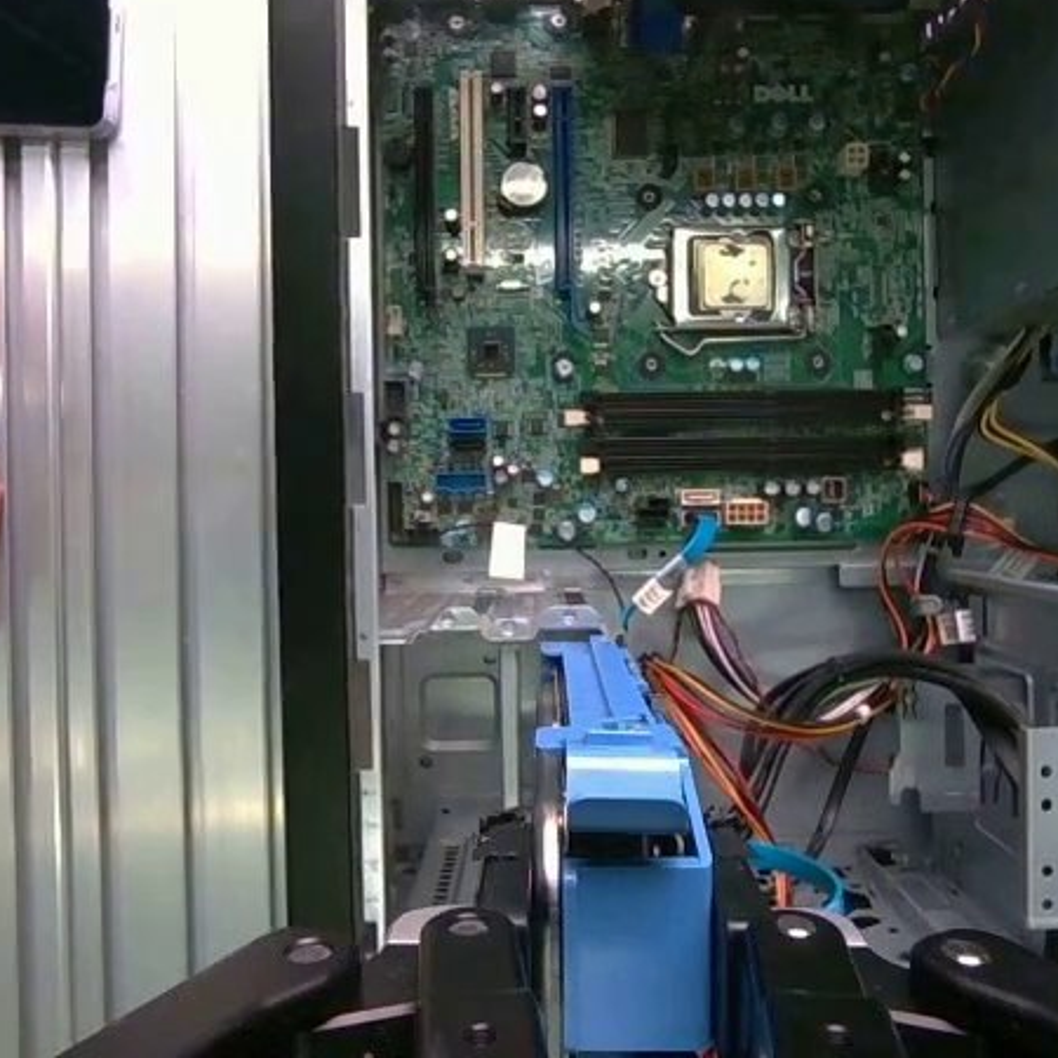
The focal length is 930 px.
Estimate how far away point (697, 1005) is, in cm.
12.3
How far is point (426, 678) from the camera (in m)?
0.437
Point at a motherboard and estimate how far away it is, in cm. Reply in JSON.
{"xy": [654, 224], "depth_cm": 41.9}
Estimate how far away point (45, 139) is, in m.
0.433
